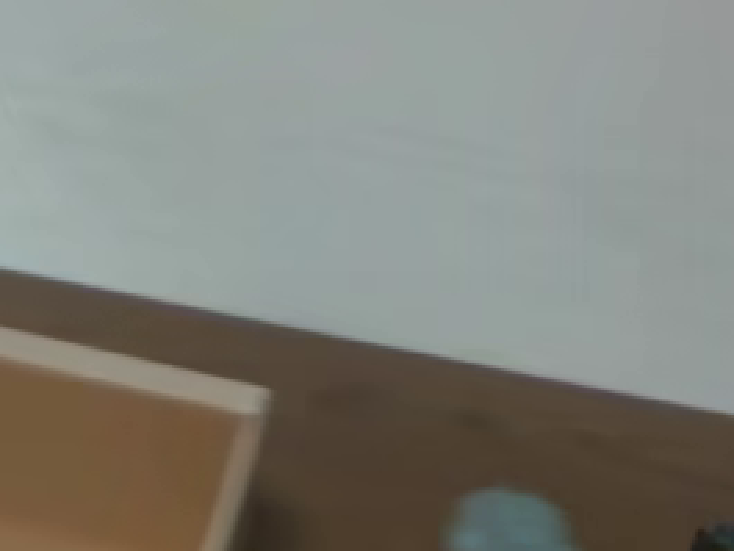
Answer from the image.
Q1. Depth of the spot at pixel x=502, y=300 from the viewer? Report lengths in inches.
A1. Roughly 24.2 in

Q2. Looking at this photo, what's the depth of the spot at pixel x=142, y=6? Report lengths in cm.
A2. Roughly 54.2 cm

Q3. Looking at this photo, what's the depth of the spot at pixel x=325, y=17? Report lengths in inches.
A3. Roughly 21.3 in

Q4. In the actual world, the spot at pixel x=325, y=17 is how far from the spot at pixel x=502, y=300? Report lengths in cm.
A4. Roughly 21.9 cm

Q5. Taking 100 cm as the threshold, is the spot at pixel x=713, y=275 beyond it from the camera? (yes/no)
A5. No

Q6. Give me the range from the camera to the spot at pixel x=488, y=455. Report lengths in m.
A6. Roughly 0.548 m

